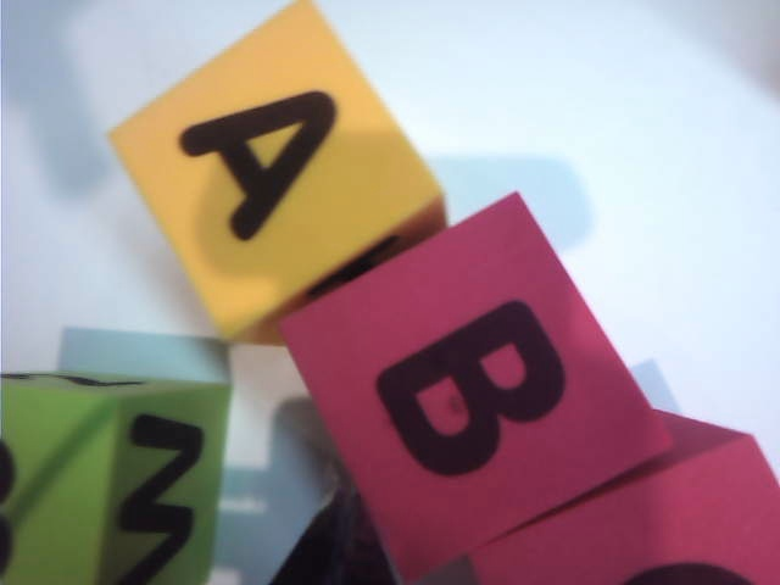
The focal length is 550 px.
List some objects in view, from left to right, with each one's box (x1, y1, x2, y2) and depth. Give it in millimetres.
- green letter block: [1, 373, 229, 585]; 107 mm
- yellow letter block: [111, 0, 445, 341]; 107 mm
- red letter block: [282, 195, 669, 579]; 93 mm
- red letter block: [473, 414, 780, 585]; 87 mm

